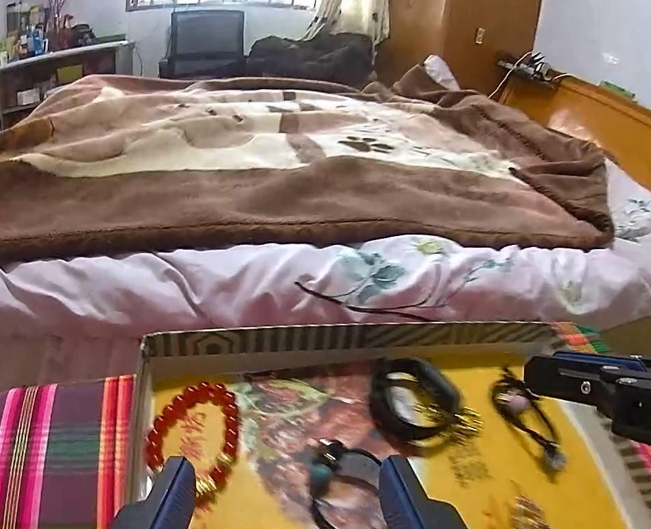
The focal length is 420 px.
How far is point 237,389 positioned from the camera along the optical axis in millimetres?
261

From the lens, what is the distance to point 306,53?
6.949ft

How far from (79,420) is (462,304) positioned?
464mm

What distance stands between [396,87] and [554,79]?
75.8 cm

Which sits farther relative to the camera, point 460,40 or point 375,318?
point 460,40

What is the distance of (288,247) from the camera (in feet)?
1.702

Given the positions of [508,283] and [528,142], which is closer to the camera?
[508,283]

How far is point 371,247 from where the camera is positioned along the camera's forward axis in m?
0.567

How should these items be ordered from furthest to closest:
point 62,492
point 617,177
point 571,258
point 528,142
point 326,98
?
1. point 326,98
2. point 528,142
3. point 617,177
4. point 571,258
5. point 62,492

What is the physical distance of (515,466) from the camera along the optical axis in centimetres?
23.5

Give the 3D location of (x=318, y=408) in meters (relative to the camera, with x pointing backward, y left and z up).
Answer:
(-0.257, 0.004, -0.091)

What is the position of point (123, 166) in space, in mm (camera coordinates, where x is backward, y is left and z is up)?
(-667, 344, 186)

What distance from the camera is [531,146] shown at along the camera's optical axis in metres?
1.284

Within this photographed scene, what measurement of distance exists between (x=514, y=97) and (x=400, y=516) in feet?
7.413

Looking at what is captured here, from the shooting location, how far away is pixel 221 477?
0.202 m

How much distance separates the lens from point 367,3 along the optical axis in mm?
2243

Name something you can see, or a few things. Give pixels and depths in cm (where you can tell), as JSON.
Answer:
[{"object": "shallow tray", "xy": [330, 342], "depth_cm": 28.5}, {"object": "bed", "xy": [227, 184], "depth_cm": 66.5}, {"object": "teal bead", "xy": [323, 475], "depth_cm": 20.4}, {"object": "black band", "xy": [385, 403]}, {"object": "red bead bracelet", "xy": [158, 431]}, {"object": "pink bead", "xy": [518, 401], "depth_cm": 27.0}]

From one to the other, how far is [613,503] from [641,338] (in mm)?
735
